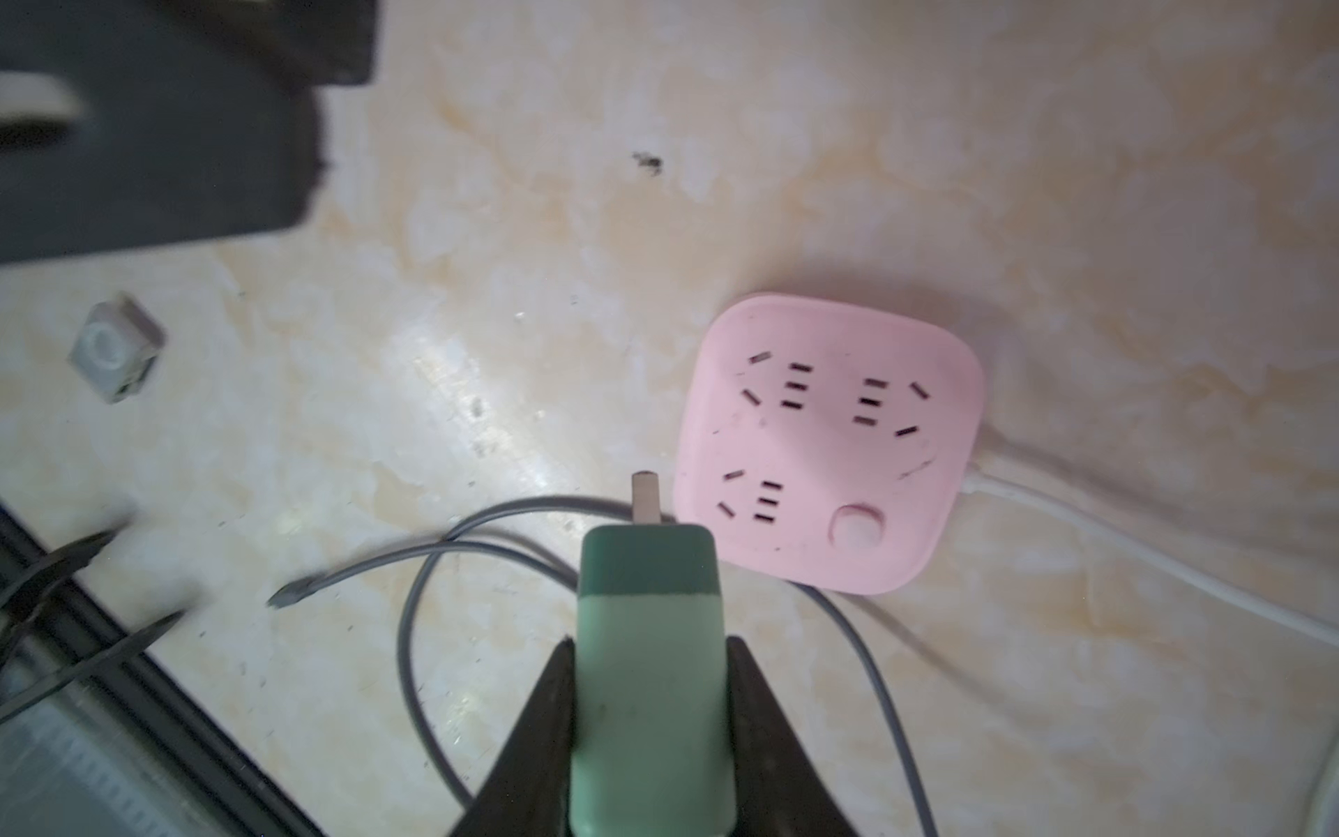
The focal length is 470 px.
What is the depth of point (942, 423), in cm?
15.6
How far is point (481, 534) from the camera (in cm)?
23.1
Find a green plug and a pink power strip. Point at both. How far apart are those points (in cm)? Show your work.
Green plug: pixel (653, 765), depth ≈ 7.2 cm
Pink power strip: pixel (834, 396), depth ≈ 16.0 cm
Difference in the image plane ≈ 8.2 cm
Depth difference = 16.0 − 7.2 = 8.8 cm
Distance = √(difference in the image plane² + depth difference²) = √(8.2² + 8.8²) = 12.0 cm
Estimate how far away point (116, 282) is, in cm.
23.3
